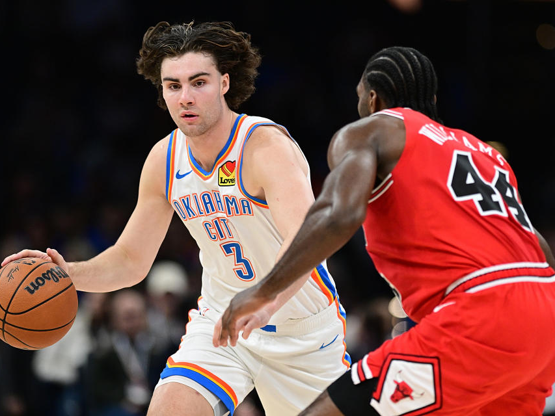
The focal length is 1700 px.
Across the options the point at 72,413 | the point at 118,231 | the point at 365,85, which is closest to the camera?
the point at 365,85

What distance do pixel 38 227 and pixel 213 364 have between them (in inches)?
555

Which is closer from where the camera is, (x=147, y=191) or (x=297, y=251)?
(x=297, y=251)

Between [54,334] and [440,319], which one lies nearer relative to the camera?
[440,319]

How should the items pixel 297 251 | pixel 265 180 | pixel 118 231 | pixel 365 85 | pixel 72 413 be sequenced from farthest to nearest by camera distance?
pixel 118 231 → pixel 72 413 → pixel 265 180 → pixel 365 85 → pixel 297 251

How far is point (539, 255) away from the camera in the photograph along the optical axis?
22.7ft

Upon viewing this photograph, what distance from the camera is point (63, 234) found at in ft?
75.8

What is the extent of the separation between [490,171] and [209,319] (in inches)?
118

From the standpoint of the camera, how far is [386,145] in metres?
6.65

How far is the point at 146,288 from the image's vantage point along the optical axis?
2226 centimetres

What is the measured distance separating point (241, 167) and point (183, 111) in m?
0.44

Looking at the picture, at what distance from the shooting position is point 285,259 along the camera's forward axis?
643 centimetres

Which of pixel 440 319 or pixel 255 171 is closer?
pixel 440 319

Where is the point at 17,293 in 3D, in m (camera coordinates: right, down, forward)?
(-1.38, 0.45, 8.99)

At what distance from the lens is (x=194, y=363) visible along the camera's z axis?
8.94 metres

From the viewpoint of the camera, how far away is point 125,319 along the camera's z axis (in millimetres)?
18778

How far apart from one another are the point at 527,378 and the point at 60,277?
3.38 meters

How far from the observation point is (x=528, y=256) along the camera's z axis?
22.2ft

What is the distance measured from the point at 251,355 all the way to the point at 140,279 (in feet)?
3.96

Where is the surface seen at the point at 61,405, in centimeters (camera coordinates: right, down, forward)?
(-251, 231, 1973)

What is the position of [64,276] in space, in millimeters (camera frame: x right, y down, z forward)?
(-1173, 377, 9318)

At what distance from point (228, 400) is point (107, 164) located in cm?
1709

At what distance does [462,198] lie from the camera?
6677 mm
